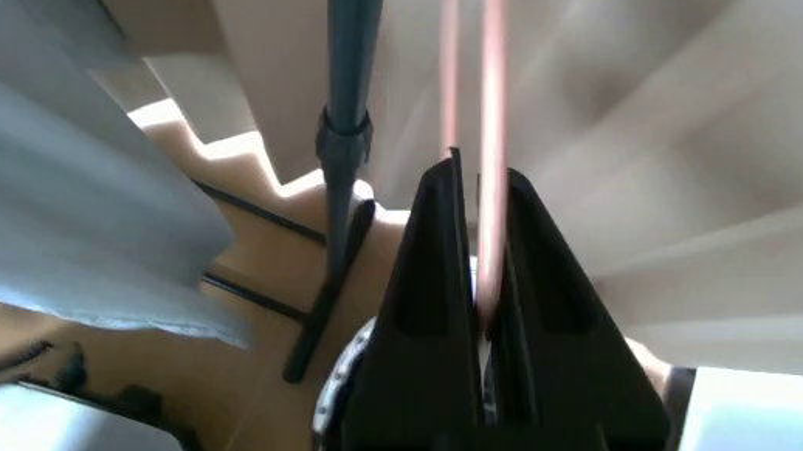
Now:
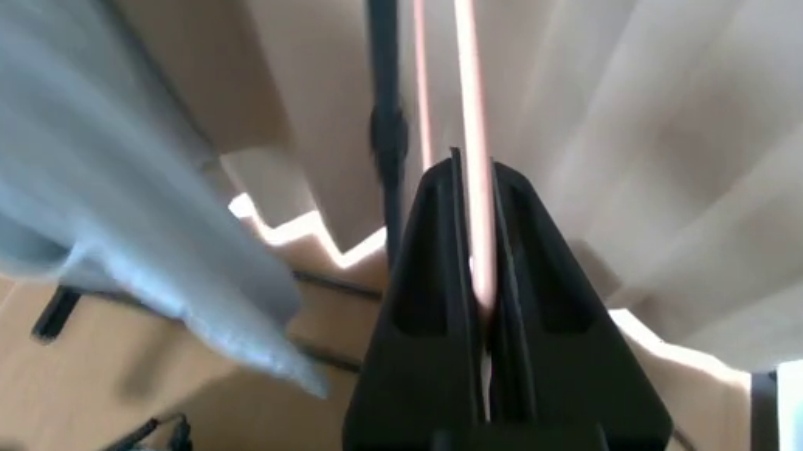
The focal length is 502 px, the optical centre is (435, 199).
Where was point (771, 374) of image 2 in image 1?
[690, 370]
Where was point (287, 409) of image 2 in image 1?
[201, 342]
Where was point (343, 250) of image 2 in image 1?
[283, 181]
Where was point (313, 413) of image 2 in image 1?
[229, 349]
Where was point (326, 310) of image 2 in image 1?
[256, 242]
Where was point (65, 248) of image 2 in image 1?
out of view
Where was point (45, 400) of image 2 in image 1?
out of view
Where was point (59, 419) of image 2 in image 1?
out of view
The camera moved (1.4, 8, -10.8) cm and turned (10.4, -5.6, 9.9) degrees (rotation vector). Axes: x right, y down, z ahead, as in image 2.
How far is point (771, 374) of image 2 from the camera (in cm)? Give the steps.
In image 1: (690, 370)
Lens distortion: small
Without the rotation = (690, 370) rotated by (-10.4, 5.6, -9.9) degrees = (817, 434)
Parallax in y = 434 - 374 = 60 px
Pixels from centre = 434 - 199 = 235 px
Depth = (focal length × move down - pixels from centre × move ahead) / parallax = (502 × 8 - 235 × (-10.8)) / 60 = (4016 - (-2538)) / 60 = 6554 / 60 = 109.2 cm
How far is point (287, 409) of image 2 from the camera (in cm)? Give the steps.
In image 1: (201, 342)
Lens distortion: small
Without the rotation = (201, 342) rotated by (-10.4, 5.6, -9.9) degrees = (279, 476)
Parallax in y = 476 - 409 = 67 px
Pixels from centre = 476 - 199 = 277 px
Depth = (focal length × move down - pixels from centre × move ahead) / parallax = (502 × 8 - 277 × (-10.8)) / 67 = (4016 - (-2991.6)) / 67 = 7007.6 / 67 = 104.6 cm
